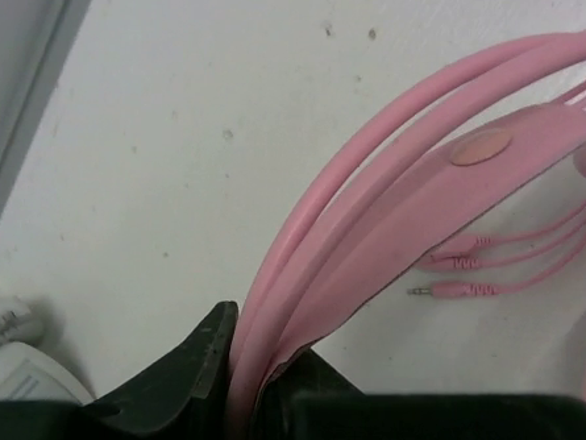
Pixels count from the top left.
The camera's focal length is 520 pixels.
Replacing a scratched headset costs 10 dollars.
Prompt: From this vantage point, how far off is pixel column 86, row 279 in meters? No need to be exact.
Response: Approx. 0.40 m

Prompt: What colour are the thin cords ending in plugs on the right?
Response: They are pink.

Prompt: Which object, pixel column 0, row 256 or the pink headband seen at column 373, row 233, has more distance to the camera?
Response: Pixel column 0, row 256

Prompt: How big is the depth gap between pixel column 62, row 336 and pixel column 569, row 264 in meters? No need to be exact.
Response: Approx. 0.16 m

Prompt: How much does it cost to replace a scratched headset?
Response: 10 dollars

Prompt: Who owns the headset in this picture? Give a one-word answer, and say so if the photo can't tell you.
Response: Unknown

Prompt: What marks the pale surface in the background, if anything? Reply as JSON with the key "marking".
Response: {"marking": "small dark specks"}

